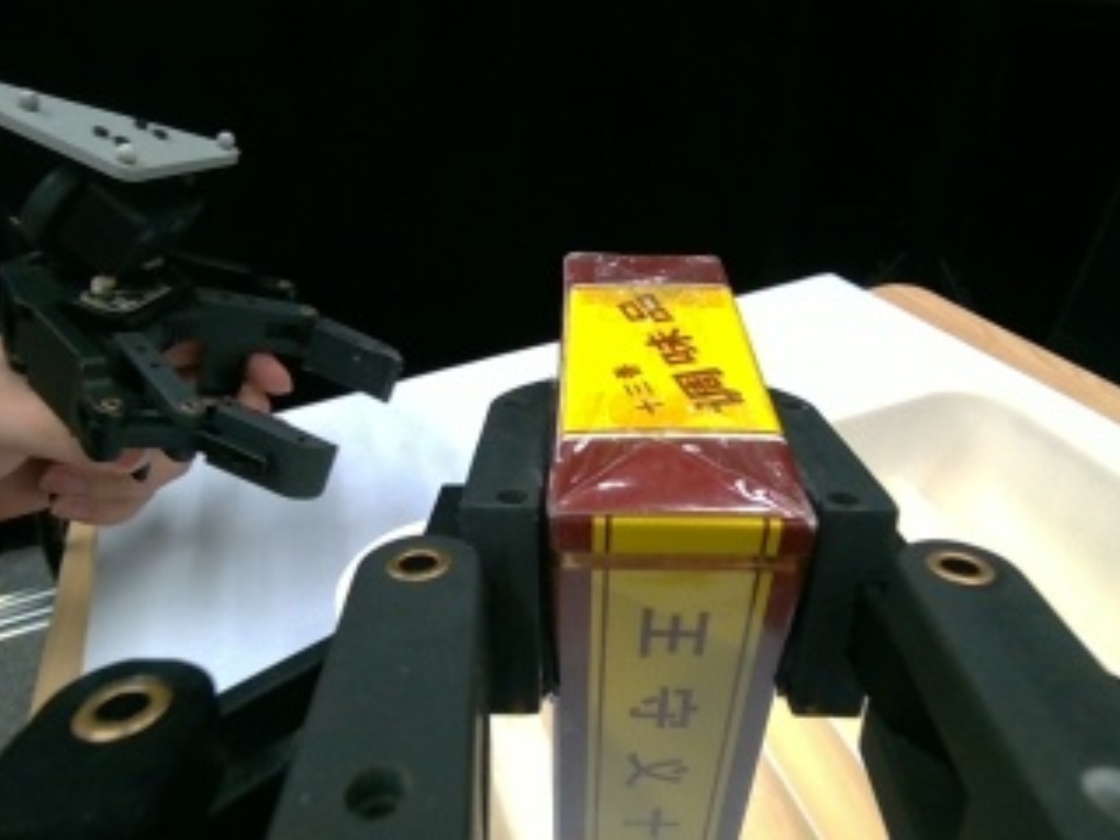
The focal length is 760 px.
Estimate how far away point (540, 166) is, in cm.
103.6
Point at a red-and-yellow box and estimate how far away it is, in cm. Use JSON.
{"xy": [680, 512], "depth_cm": 7.5}
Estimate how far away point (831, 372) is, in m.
0.458
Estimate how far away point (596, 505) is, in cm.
7.5
